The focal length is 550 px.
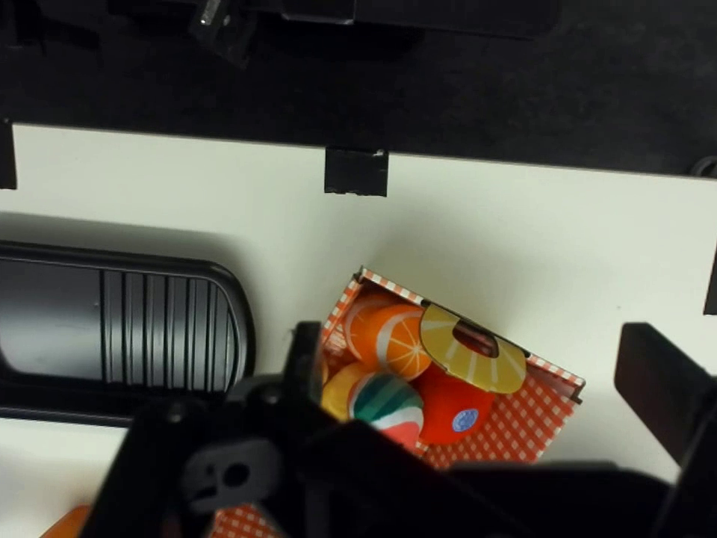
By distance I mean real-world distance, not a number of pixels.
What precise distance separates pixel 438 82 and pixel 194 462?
110.5 centimetres

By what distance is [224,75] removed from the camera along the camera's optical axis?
109.0cm

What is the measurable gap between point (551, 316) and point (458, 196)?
0.132 metres

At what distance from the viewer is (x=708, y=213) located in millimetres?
439

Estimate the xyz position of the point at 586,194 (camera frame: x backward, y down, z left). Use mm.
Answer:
(-434, -59, -181)

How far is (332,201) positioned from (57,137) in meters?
0.215

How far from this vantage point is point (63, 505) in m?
0.519

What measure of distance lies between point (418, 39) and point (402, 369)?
2.888 ft

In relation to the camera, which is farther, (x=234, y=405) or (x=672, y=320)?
(x=672, y=320)

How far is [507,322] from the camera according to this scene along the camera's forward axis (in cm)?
46.5

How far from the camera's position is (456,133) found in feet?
3.729

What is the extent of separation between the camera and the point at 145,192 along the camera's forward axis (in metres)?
0.433

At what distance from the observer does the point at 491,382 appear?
13.46 inches

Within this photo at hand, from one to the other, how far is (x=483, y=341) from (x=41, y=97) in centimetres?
109.6

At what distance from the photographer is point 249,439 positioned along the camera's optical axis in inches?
4.37

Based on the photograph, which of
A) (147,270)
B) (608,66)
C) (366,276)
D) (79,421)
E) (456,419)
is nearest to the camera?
(366,276)

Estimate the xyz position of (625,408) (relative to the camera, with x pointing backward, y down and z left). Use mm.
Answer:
(-489, 125, -239)

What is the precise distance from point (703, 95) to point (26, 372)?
4.163ft

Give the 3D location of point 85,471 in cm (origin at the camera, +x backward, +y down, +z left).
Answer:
(-50.7, 18.7, 25.2)

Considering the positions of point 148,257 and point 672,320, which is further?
point 672,320

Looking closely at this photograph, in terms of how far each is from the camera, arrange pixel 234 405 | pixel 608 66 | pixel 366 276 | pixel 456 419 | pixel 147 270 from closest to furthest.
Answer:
pixel 234 405 < pixel 366 276 < pixel 456 419 < pixel 147 270 < pixel 608 66

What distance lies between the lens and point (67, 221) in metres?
0.440

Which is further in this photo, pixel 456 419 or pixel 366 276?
pixel 456 419
